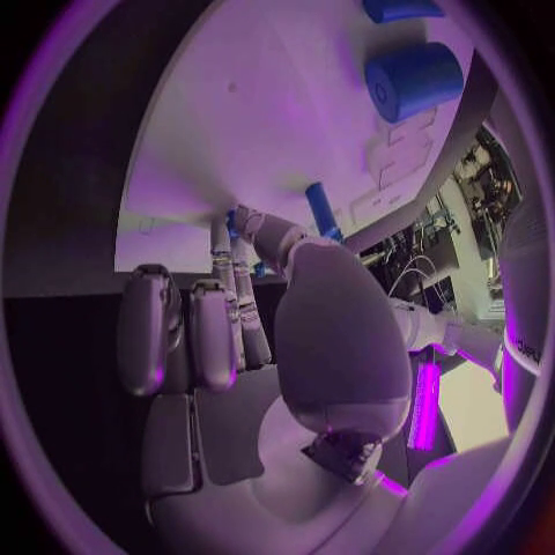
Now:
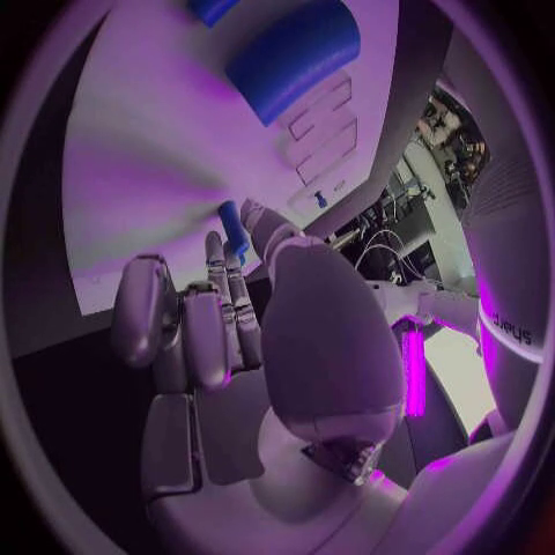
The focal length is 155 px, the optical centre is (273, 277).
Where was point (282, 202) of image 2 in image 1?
[346, 204]
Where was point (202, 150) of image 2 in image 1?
[320, 120]
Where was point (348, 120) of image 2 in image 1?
[425, 141]
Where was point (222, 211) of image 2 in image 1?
[313, 190]
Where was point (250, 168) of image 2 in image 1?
[342, 157]
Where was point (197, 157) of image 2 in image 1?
[312, 124]
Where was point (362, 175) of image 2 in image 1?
[411, 194]
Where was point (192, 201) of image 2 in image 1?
[285, 170]
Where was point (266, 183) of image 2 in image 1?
[346, 178]
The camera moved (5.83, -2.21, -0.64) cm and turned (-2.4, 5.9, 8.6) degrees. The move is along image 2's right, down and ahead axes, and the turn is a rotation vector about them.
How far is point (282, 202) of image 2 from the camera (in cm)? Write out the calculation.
In image 1: (346, 204)
Lens distortion: too large to triangulate
Depth: about 20.9 cm
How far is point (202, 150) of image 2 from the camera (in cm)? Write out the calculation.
In image 1: (320, 120)
Lens distortion: too large to triangulate
Depth: about 8.7 cm
